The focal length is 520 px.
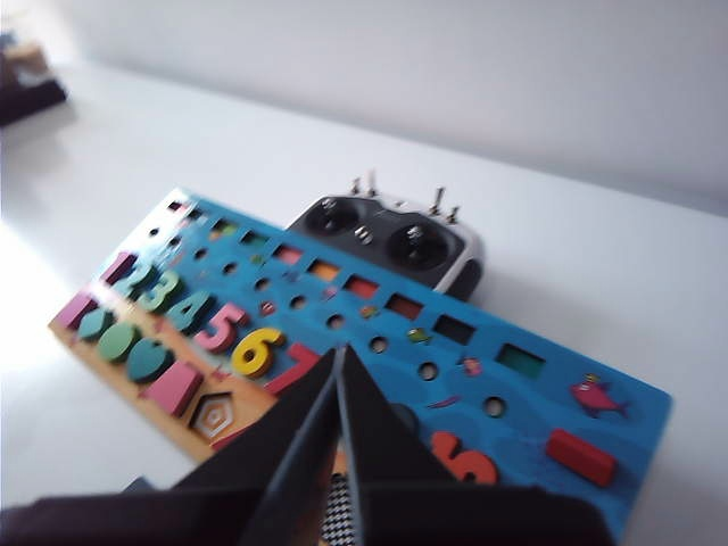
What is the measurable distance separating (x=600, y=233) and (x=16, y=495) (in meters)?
0.520

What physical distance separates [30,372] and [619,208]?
1.853 ft

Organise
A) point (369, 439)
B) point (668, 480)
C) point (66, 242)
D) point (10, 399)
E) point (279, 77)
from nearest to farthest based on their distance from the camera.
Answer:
point (369, 439), point (668, 480), point (10, 399), point (66, 242), point (279, 77)

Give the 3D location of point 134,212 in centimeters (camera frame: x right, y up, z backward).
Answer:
(-28.9, 7.2, -63.6)

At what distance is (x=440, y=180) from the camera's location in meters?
0.595

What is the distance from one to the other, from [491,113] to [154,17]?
0.620 meters

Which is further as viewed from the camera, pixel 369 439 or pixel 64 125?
pixel 64 125

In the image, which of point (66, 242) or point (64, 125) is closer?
point (66, 242)

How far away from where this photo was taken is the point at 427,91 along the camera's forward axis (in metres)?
0.631

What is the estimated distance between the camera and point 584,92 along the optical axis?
51.7 cm

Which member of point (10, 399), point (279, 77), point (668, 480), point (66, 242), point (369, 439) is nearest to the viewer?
point (369, 439)

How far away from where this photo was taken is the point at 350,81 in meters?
0.696

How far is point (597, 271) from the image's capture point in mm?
449

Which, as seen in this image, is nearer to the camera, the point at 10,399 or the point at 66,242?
the point at 10,399

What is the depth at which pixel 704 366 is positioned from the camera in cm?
36.6

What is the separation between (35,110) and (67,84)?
0.417 feet

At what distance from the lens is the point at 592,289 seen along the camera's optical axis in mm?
433

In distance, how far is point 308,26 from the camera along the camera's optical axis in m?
0.680

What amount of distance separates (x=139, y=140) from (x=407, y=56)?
0.430 m

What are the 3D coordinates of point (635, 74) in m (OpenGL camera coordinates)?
(0.244, 0.181, -0.479)

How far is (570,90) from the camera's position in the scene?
525mm

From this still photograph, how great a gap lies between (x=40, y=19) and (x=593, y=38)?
1174 mm

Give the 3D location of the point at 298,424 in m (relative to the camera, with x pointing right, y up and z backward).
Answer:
(-0.012, -0.025, -0.083)
